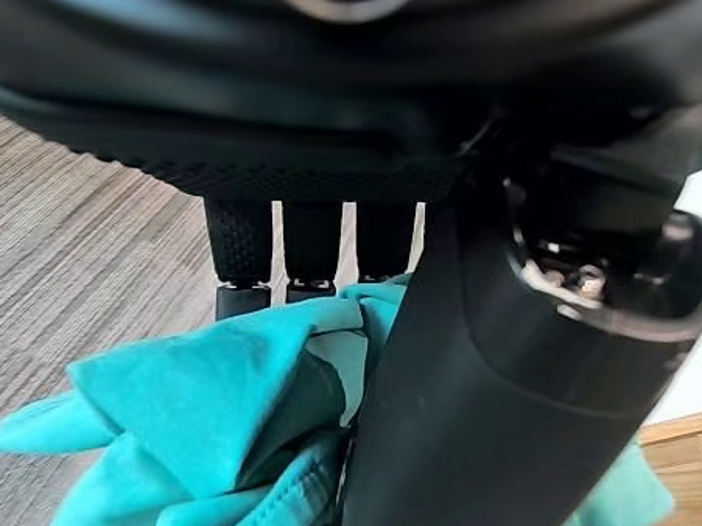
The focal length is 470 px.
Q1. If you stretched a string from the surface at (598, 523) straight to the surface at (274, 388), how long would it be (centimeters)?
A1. 7.6 cm

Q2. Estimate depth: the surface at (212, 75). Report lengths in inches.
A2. 2.0 in

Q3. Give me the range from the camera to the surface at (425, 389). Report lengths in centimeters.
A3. 6.8 cm

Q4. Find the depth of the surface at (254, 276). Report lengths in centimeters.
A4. 12.9 cm

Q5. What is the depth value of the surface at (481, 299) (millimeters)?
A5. 60 mm

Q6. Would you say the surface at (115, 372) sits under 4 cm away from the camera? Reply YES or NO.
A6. NO

